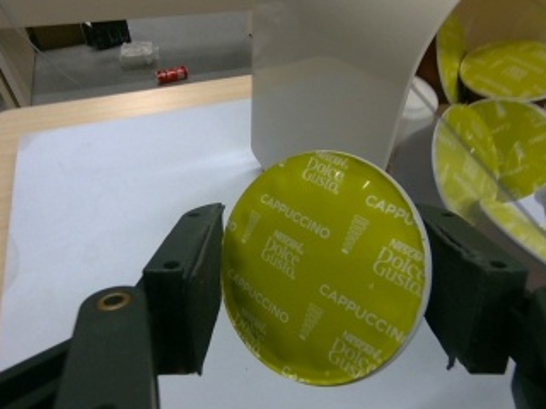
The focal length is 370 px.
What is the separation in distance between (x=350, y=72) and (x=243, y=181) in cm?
18.6

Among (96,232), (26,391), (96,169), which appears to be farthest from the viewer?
(96,169)

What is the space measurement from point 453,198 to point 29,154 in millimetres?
370

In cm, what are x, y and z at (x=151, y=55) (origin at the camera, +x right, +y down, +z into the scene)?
(-60.5, -74.3, 186.0)

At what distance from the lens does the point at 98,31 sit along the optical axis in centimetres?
193.6

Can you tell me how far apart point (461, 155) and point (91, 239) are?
26.2 centimetres

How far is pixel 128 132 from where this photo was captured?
386 millimetres

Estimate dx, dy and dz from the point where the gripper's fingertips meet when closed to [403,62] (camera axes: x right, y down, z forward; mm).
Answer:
(36, -62, 26)

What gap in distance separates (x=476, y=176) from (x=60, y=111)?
17.70 inches

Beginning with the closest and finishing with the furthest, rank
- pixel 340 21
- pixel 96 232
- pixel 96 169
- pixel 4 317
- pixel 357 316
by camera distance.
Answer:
1. pixel 357 316
2. pixel 340 21
3. pixel 4 317
4. pixel 96 232
5. pixel 96 169

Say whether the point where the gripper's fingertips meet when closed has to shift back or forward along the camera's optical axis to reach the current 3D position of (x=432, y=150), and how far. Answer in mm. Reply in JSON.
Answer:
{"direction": "forward", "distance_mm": 34}

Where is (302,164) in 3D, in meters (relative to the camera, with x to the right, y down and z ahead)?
(0.008, -0.010, 0.094)

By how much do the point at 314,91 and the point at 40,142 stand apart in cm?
29.9

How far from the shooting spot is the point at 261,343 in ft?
0.303

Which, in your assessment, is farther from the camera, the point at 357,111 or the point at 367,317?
the point at 357,111

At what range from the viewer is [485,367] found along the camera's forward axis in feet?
0.240

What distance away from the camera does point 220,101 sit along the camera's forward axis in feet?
1.485

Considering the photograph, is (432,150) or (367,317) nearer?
(367,317)

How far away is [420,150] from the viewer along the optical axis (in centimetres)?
16.1

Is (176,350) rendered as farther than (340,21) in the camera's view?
No

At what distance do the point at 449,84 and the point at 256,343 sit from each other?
0.173m

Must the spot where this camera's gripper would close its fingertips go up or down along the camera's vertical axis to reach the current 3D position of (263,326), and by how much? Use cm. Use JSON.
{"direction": "down", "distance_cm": 2.3}

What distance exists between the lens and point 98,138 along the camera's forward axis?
376 mm

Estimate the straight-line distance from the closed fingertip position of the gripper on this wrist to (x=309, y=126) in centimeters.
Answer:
12.4

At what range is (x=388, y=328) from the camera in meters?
0.079

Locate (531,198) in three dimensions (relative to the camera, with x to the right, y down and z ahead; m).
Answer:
(0.125, -0.003, 0.173)

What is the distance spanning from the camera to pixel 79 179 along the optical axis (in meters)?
0.334
